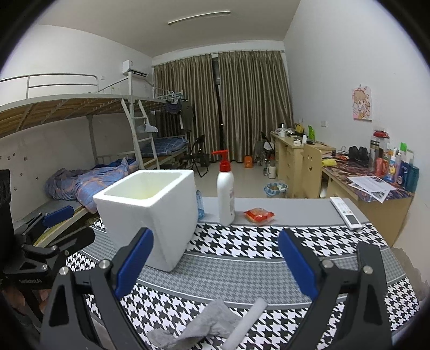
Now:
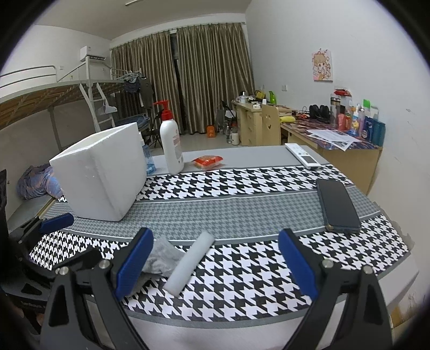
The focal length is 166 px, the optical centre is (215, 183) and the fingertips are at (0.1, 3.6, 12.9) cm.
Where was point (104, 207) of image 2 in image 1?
[155, 258]
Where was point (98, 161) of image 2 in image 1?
[156, 219]
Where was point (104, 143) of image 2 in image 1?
[163, 199]
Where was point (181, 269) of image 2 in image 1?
[238, 333]
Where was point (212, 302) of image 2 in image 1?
out of view
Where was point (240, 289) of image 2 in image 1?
[284, 348]
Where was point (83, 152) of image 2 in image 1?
[141, 208]
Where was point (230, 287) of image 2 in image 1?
[277, 346]
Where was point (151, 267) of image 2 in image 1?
[211, 330]
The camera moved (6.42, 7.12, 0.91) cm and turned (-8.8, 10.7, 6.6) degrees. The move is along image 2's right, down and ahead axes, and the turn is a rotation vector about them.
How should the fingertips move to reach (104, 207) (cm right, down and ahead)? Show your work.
Match in image 1: (155, 258)
Lens distortion: too large to triangulate
Depth by eye ≈ 26.7 cm
Right of the camera ≈ -21.7 cm
Down from the camera ≈ 4.6 cm
From the fingertips = (right, down, depth) - fingertips = (-21.7, 4.6, 26.7) - (0.1, 3.6, 12.9) = (-21.8, 1.0, 13.8) cm
Would closing now pinch that exact spot? no
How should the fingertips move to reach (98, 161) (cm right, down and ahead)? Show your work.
Match in image 1: (156, 219)
Lens distortion: too large to triangulate
Depth by eye ≈ 22.6 cm
Right of the camera ≈ -19.7 cm
Down from the camera ≈ -3.7 cm
From the fingertips = (right, down, depth) - fingertips = (-19.7, -3.7, 22.6) - (0.1, 3.6, 12.9) = (-19.8, -7.3, 9.7) cm
Would closing now pinch that exact spot? no
